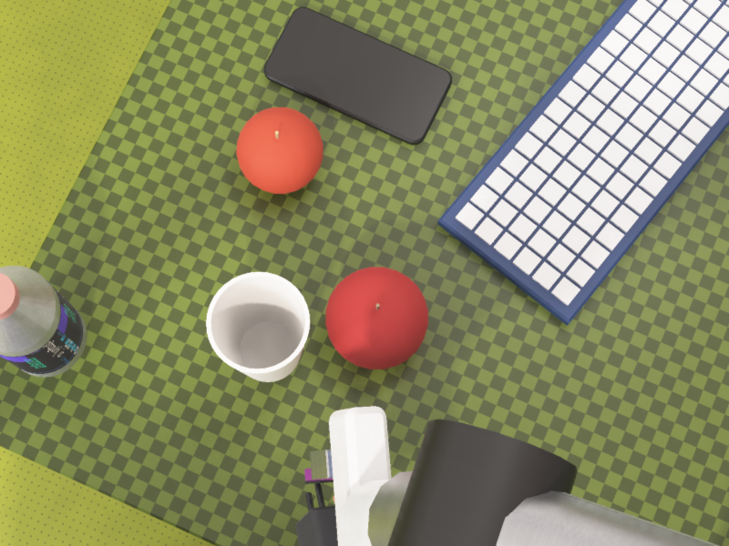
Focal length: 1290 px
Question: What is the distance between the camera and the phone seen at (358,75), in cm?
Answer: 104.8 cm

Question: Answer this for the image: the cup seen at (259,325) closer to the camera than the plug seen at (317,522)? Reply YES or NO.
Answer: NO

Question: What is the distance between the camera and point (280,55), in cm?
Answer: 105.2 cm

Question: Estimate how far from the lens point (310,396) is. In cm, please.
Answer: 99.4 cm

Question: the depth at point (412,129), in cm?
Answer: 103.7 cm

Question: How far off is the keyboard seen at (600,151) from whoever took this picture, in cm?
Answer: 102.8 cm

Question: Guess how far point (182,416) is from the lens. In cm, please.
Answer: 99.0 cm

